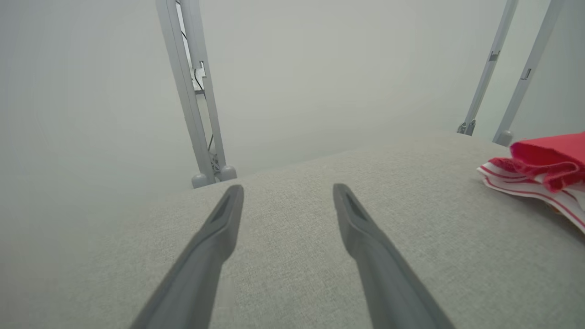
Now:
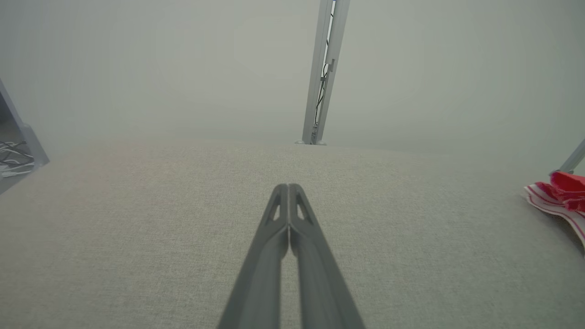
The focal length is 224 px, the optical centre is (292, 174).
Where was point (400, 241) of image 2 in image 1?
out of view
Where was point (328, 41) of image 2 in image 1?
[185, 36]
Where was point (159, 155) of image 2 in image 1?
out of view
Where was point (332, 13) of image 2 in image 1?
[177, 2]
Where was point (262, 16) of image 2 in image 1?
[66, 20]
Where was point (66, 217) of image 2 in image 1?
out of view
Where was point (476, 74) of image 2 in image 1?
[371, 46]
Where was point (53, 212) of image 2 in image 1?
out of view
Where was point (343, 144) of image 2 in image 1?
[255, 162]
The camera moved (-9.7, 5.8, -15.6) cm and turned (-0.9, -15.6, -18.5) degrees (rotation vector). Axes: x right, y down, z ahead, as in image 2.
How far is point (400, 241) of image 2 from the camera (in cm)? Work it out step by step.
Same point in image 1: out of view, so can't triangulate
Depth by eye ≈ 26.9 cm
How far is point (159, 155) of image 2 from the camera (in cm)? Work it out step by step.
Same point in image 1: out of view, so can't triangulate
Depth by eye ≈ 39.5 cm
